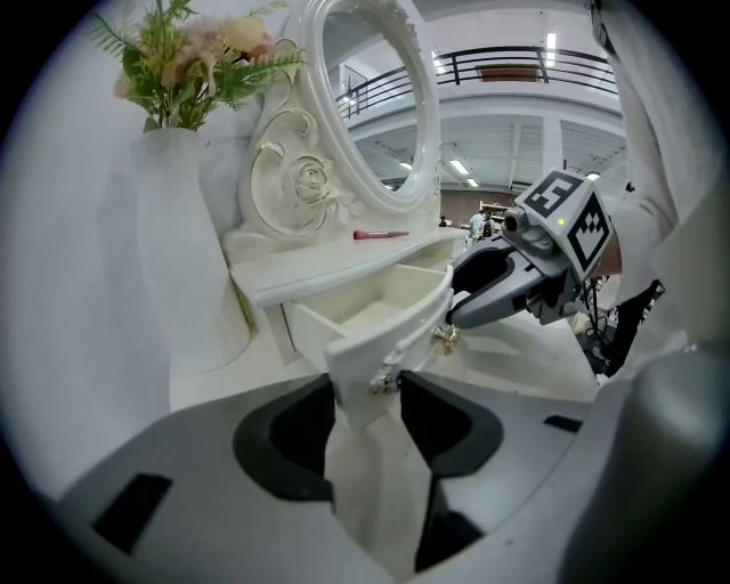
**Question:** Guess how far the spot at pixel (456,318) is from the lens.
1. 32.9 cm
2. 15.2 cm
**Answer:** 2.

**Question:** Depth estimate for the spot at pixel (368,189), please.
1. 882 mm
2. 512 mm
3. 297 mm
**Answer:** 3.

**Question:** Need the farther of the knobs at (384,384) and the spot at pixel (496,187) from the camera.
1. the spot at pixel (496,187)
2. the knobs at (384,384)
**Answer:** 1.

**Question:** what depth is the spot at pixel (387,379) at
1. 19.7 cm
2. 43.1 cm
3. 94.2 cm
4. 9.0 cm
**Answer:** 4.

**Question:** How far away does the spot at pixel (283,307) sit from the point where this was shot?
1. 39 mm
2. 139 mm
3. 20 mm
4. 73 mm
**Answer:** 2.

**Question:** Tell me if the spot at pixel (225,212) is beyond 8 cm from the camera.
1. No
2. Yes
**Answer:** 2.

